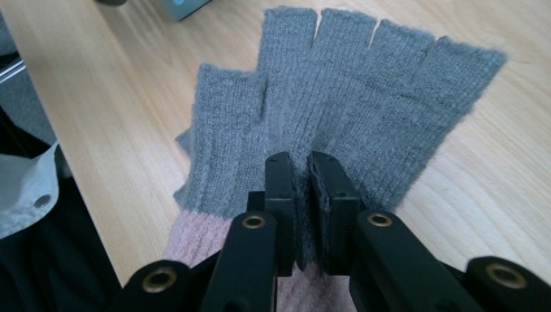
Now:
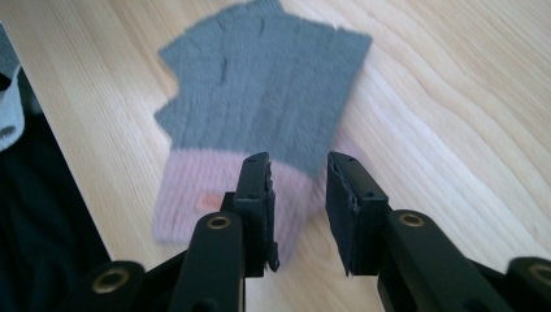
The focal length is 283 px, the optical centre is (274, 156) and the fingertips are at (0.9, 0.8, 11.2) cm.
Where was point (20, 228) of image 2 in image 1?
[57, 291]
